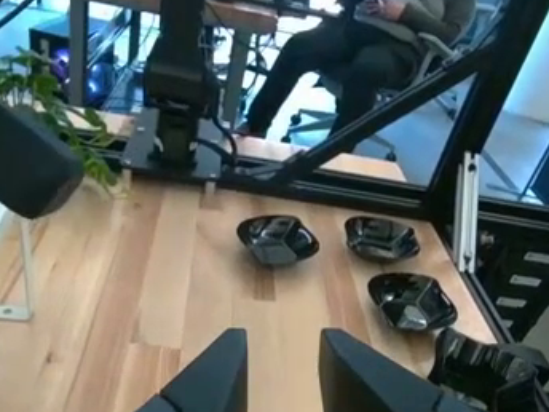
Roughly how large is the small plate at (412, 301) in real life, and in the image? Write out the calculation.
Physical size ≈ 7.9 cm
Edge pixels: (374, 302), (450, 302)
Size in the image = 450 − 374 = 76 px
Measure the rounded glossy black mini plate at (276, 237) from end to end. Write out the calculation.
Physical size ≈ 8.1 cm
Edge pixels: (241, 241), (318, 241)
Size in the image = 318 − 241 = 77 px
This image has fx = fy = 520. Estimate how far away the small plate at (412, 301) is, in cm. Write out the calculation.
Distance from the camera = focal length × physical size ÷ size in the image = 520 × 7.9 ÷ 76 = 54.1 cm
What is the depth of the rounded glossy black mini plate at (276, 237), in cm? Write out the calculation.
Distance from the camera = focal length × physical size ÷ size in the image = 520 × 8.1 ÷ 77 = 54.7 cm
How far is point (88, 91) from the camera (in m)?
2.11
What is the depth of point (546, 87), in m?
3.36
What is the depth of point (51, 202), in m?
0.20
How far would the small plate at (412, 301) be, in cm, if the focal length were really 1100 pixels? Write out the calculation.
Distance from the camera = focal length × physical size ÷ size in the image = 1100 × 7.9 ÷ 76 = 114.3 cm
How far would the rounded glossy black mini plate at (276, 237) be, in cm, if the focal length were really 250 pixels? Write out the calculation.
Distance from the camera = focal length × physical size ÷ size in the image = 250 × 8.1 ÷ 77 = 26.3 cm
